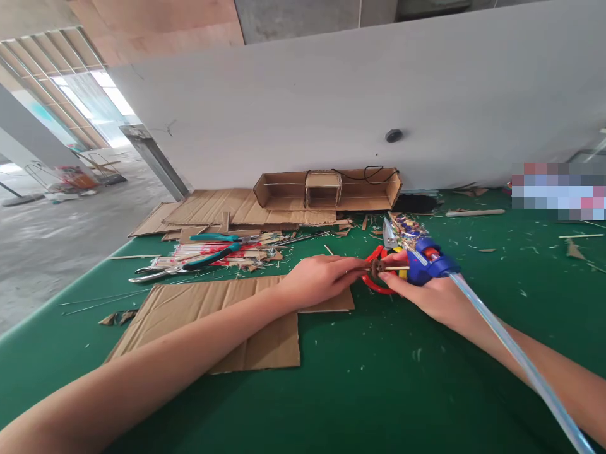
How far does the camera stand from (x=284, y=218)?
452mm

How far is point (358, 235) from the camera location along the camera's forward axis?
1.388ft

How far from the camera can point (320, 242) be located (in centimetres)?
41.4

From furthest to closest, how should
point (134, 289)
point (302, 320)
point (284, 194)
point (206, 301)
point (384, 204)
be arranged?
point (284, 194), point (384, 204), point (134, 289), point (206, 301), point (302, 320)

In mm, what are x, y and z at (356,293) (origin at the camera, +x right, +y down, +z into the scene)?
(81, 134, 302)

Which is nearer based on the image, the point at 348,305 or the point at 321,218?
the point at 348,305

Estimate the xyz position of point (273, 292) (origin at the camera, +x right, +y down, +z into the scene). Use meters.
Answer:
(-0.038, 0.114, 0.261)

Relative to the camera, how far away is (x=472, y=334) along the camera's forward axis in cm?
19.7

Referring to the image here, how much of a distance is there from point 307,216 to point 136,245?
1.368 feet

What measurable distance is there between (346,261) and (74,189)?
432.0cm

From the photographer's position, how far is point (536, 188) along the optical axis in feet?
1.490

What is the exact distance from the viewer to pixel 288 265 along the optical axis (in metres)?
0.370

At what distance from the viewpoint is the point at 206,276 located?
361 mm

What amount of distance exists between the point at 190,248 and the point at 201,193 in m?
0.264

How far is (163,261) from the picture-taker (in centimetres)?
40.1

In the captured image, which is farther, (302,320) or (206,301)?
(206,301)

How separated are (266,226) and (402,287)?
1.052 ft

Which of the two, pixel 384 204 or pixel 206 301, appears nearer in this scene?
pixel 206 301

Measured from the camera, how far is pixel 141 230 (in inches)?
19.57

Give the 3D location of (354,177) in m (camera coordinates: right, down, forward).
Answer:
(0.115, -0.145, 0.441)

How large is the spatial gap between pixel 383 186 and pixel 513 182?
1.089 feet

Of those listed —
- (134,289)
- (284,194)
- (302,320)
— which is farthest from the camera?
(284,194)

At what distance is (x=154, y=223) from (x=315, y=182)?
42.5 centimetres
